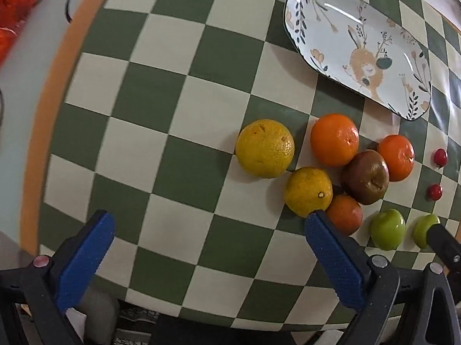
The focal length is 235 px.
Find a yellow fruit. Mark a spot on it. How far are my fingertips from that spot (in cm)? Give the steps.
Where the fingertips would meet: pixel (207, 204), depth ≈ 13.1 cm
Yellow fruit: pixel (264, 147), depth ≈ 21.4 cm
Forward = object depth - fingertip depth = 21.4 - 13.1 = 8.3 cm
Right of the fingertips ≈ 5.3 cm
Down from the fingertips ≈ -3.1 cm
Distance = sqrt(forward^2 + right^2 + down^2) = sqrt(8.3^2 + 5.3^2 + (-3.1)^2) = 10.3 cm
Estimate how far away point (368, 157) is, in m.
0.219
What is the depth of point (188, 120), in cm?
25.6
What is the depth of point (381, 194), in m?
0.212
